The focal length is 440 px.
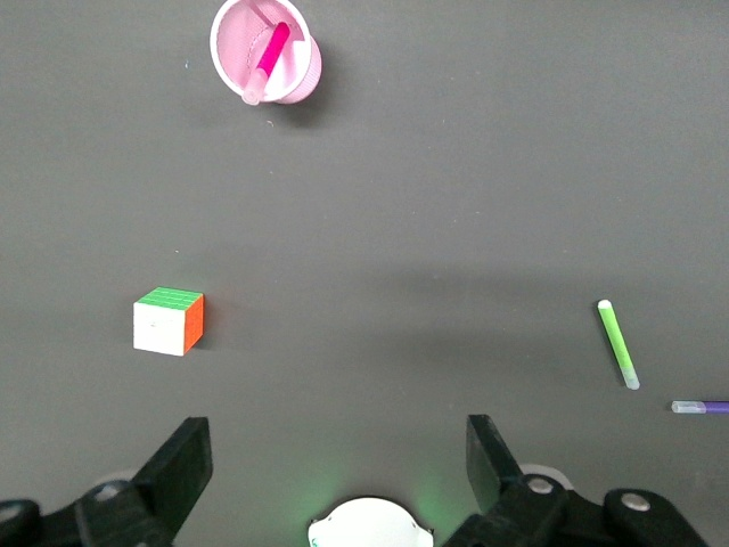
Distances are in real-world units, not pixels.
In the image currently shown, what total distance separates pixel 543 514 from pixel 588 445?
605 millimetres

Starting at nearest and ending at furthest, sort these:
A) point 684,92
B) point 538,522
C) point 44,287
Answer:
point 538,522 < point 684,92 < point 44,287

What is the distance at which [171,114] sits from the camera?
0.500 meters

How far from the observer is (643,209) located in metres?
0.510

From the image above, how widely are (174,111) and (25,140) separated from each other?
0.611 feet

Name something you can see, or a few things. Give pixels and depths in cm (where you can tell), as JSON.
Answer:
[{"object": "pink cup", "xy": [300, 70]}, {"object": "pink marker", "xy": [270, 58], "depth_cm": 41.1}]

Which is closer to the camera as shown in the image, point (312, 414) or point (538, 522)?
point (538, 522)

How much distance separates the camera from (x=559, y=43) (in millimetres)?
463

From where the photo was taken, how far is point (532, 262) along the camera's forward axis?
21.04 inches

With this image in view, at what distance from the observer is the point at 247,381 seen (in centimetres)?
59.9

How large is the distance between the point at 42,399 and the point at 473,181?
0.658 meters

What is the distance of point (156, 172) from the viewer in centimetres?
52.0

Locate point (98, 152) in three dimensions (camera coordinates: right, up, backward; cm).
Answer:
(-31.7, 14.9, -51.5)

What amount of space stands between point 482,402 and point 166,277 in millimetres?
445

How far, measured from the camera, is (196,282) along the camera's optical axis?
1.834 feet

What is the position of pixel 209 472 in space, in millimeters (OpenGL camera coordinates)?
(-56, -69, -155)

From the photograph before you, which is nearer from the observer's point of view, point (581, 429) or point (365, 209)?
point (365, 209)

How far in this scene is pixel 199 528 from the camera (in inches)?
26.84
